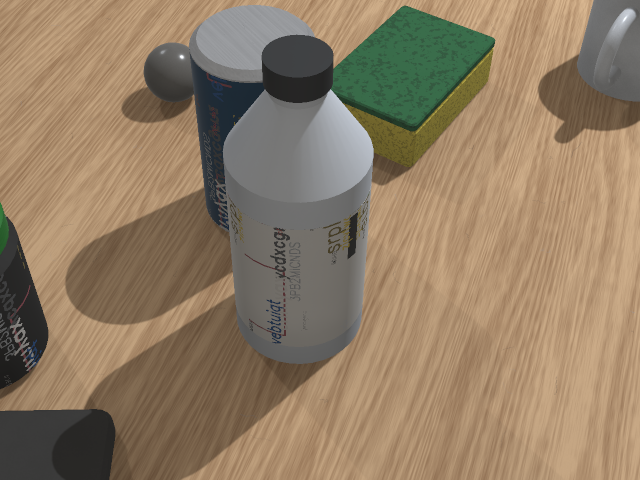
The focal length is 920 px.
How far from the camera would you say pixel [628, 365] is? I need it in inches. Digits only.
19.1
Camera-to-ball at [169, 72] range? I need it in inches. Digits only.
23.7
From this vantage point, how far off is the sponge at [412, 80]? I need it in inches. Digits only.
23.3
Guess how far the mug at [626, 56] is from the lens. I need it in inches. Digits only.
24.2
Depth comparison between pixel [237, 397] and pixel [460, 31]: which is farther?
pixel [460, 31]
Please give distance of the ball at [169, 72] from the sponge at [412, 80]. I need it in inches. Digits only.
6.2
